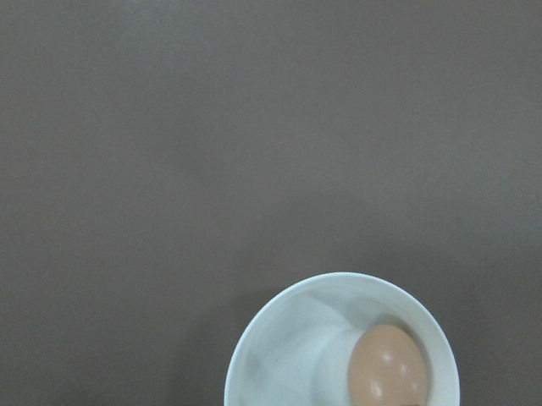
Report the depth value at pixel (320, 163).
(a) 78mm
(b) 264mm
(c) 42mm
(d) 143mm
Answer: (b)
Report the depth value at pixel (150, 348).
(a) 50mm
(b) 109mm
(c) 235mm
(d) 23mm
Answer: (c)
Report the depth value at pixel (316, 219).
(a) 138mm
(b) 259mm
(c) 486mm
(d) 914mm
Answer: (b)
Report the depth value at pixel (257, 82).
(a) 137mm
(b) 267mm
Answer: (b)
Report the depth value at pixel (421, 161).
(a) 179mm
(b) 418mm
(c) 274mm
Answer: (c)
